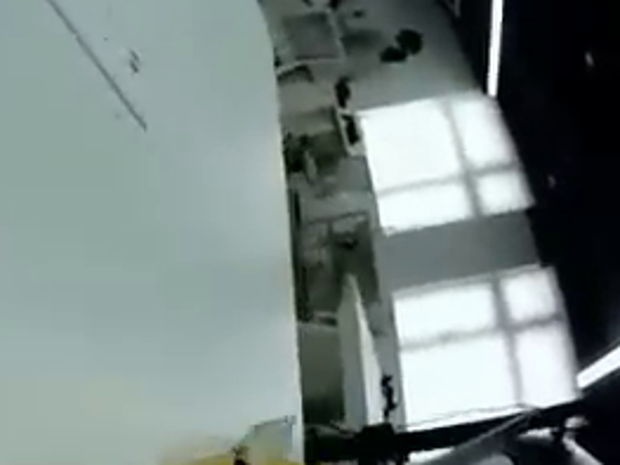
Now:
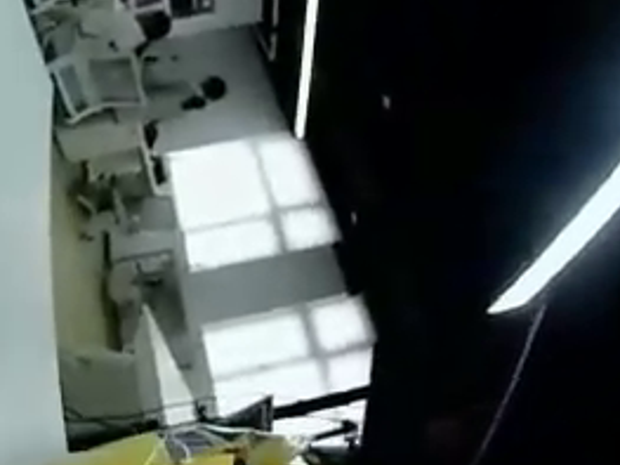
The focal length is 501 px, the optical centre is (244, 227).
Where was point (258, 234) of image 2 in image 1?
[450, 197]
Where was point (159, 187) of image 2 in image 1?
[352, 147]
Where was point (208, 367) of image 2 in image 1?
[396, 335]
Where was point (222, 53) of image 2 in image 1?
[406, 8]
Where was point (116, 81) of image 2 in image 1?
[312, 37]
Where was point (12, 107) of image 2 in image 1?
[242, 56]
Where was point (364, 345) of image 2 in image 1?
[552, 319]
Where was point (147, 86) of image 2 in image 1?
[345, 40]
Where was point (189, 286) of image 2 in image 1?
[381, 250]
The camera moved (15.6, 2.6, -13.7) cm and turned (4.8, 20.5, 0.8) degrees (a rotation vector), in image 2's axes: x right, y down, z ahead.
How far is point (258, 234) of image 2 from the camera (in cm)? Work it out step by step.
In image 1: (450, 197)
Lens distortion: too large to triangulate
Depth ~ 553.1 cm
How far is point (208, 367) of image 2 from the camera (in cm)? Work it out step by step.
In image 1: (396, 335)
Lens distortion: too large to triangulate
Depth ~ 483.8 cm
